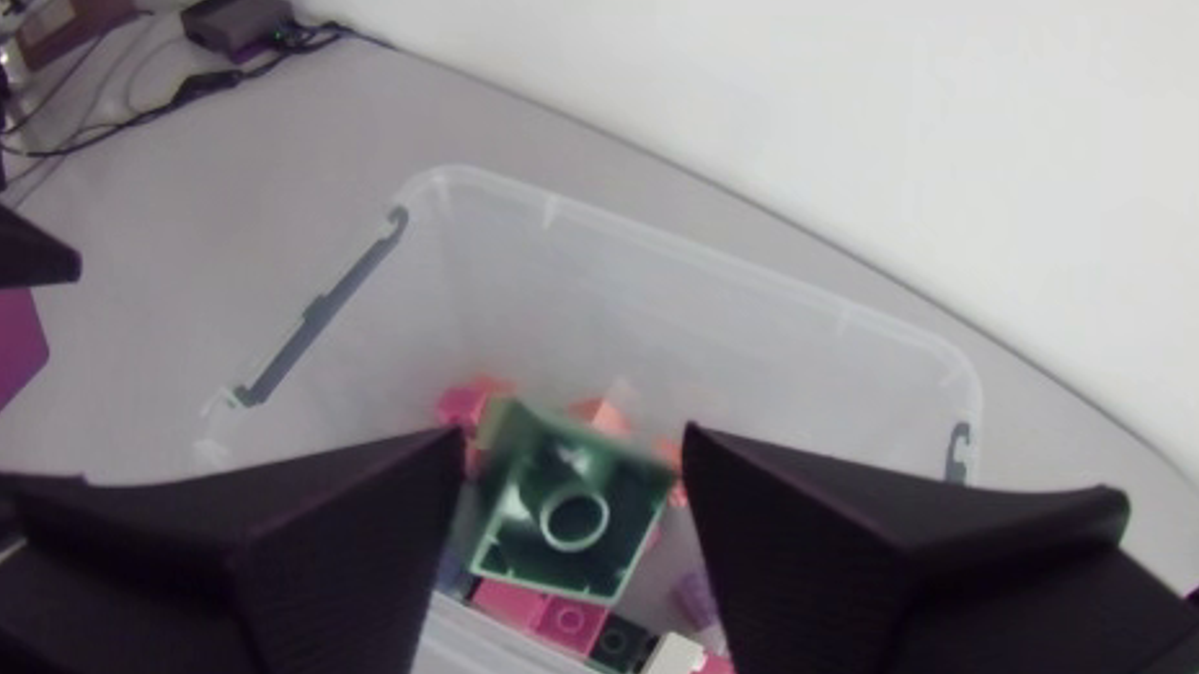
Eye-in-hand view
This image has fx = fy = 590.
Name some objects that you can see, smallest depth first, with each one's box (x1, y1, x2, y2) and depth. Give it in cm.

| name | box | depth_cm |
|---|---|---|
| pink toy block | [470, 578, 553, 633] | 25.6 |
| pink toy block | [535, 597, 610, 656] | 25.9 |
| purple toy block | [674, 571, 718, 630] | 29.1 |
| pink toy block | [568, 398, 631, 439] | 32.5 |
| pink toy block | [434, 387, 486, 431] | 33.8 |

